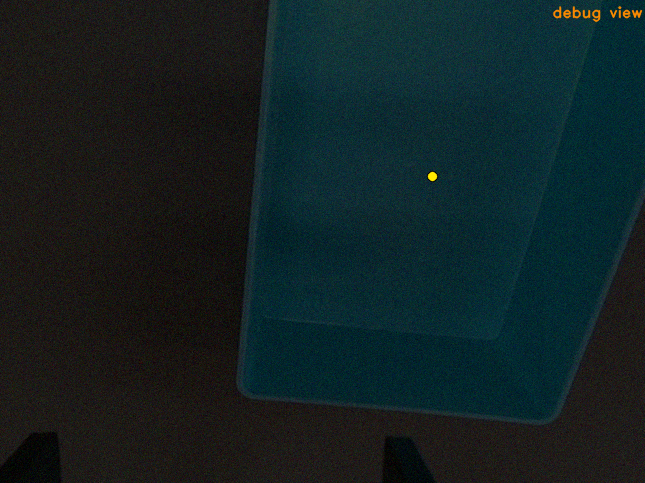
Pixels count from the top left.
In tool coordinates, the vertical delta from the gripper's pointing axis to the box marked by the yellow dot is 8.6 centimeters up.
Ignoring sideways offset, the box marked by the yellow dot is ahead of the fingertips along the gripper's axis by 28.1 centimeters.
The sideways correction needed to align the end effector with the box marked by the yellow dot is 14.7 centimeters to the right.
